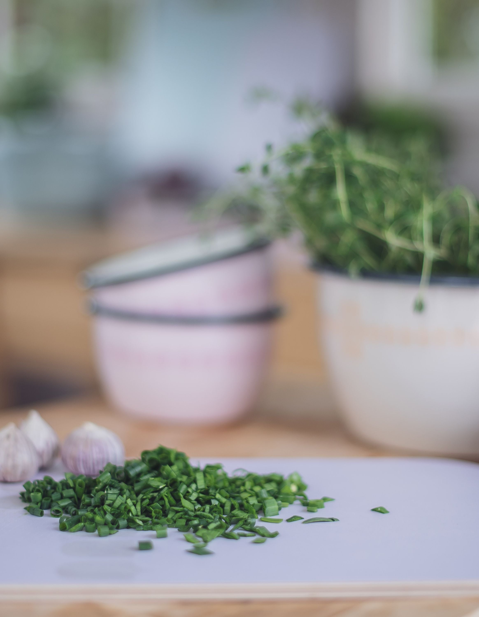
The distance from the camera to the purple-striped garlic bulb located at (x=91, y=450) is 63 centimeters.
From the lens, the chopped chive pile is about 58 centimeters away.
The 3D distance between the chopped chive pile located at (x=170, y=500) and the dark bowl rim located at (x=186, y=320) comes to 19 centimeters.
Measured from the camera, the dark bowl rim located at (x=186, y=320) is 74 centimeters away.
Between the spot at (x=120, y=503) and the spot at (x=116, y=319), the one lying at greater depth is the spot at (x=116, y=319).
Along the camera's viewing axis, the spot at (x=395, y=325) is 67 centimeters out.
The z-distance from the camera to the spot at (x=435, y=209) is 68 centimeters.
